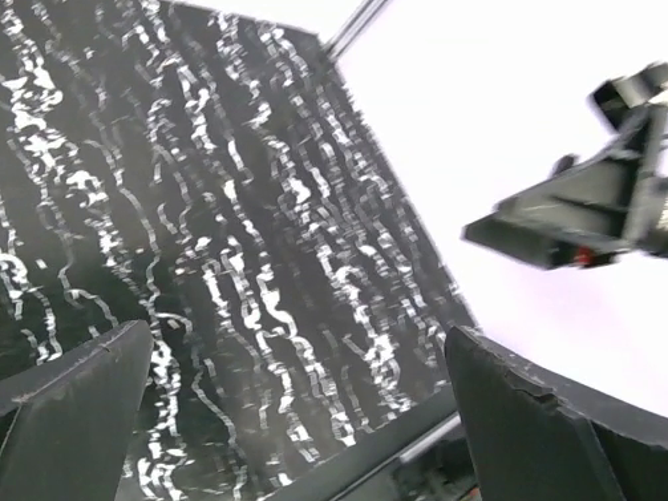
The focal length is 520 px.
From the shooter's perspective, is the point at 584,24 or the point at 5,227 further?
the point at 584,24

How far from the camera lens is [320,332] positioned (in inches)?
26.19

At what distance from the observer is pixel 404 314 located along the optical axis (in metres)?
0.79

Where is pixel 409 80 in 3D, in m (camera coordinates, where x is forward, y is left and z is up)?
(0.999, -0.142, 0.322)

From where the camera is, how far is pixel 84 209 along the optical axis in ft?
1.75

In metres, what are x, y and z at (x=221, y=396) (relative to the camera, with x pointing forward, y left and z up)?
(0.532, 0.118, -0.153)

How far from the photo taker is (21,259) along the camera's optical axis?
0.47m

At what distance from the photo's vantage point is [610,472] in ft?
0.24

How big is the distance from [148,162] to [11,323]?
25.7cm

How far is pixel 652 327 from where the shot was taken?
2.594ft

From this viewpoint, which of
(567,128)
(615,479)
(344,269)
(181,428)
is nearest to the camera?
(615,479)

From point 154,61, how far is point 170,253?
302 mm

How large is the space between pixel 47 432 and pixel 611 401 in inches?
3.92

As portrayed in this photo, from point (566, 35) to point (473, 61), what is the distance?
0.15 meters

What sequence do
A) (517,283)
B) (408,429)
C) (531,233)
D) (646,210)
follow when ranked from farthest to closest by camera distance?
(517,283)
(408,429)
(531,233)
(646,210)

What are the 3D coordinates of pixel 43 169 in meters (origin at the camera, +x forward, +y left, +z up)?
(0.525, 0.304, 0.085)

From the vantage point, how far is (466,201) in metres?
0.96

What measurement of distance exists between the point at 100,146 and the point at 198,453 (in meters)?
0.36

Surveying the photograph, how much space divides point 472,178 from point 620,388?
1.377ft

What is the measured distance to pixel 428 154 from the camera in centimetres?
99.4

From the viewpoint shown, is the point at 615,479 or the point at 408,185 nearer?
the point at 615,479

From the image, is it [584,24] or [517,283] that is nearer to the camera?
[584,24]

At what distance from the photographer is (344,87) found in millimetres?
1006
